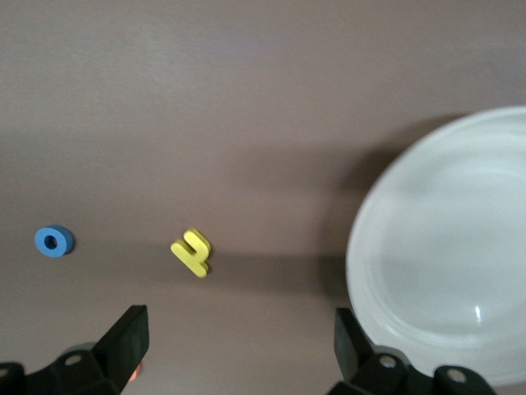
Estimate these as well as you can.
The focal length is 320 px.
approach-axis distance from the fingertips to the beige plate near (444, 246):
66 mm
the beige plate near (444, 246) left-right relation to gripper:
Right
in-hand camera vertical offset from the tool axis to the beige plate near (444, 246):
18 mm up
